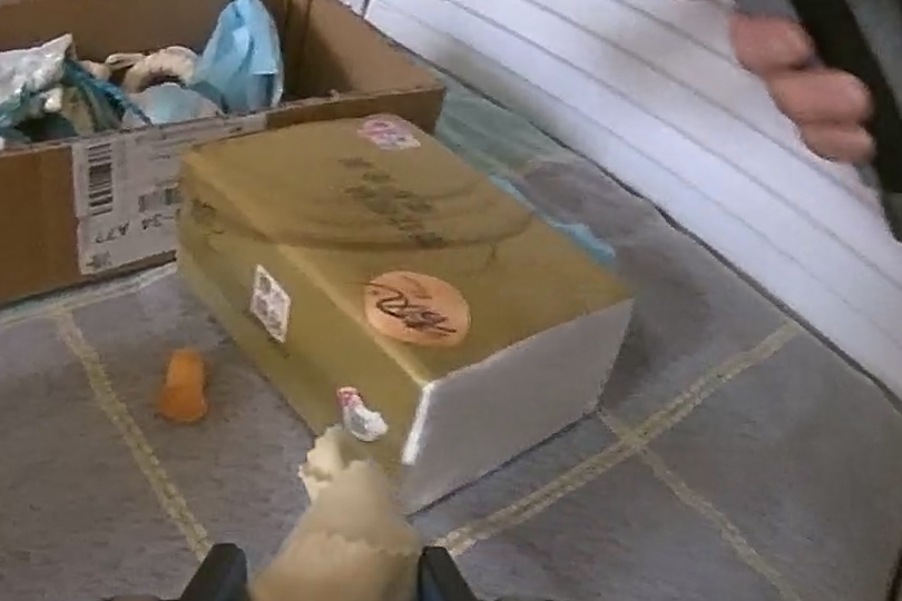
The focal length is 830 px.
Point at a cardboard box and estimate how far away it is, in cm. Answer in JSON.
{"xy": [405, 301], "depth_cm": 22.8}
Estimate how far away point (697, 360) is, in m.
0.324
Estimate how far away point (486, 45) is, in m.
0.504
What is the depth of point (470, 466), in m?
0.252
